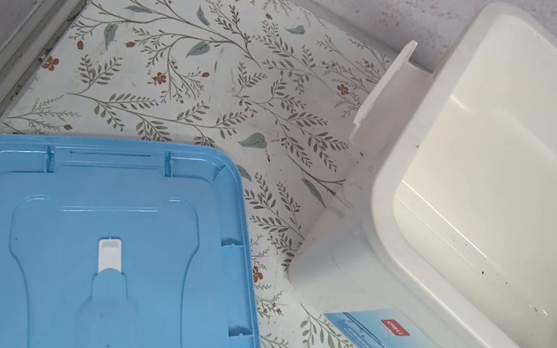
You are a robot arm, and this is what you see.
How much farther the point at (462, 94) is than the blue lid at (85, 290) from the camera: 94 millimeters.
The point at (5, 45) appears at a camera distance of 362 millimeters.
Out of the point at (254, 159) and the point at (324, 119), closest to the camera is the point at (254, 159).
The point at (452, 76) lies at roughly 252 millimeters from the camera.
